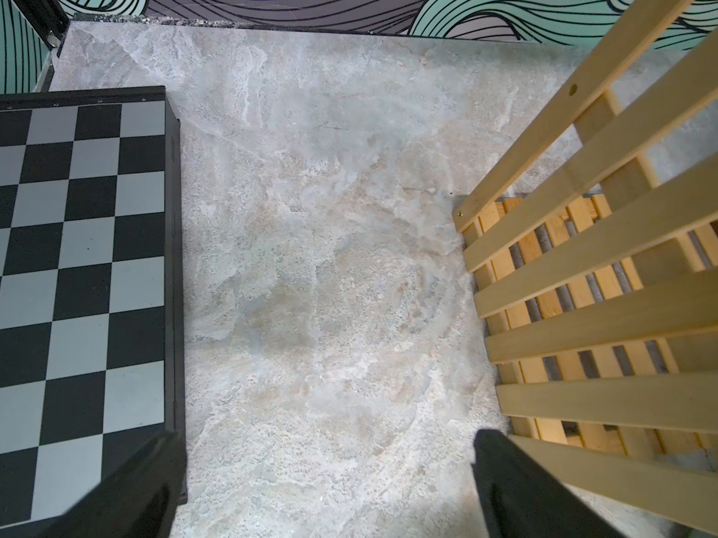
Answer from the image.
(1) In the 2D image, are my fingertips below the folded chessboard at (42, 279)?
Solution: yes
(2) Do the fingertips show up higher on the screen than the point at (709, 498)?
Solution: yes
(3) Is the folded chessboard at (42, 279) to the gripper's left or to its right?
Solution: left
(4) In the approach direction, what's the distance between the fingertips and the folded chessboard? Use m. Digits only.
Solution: 0.124
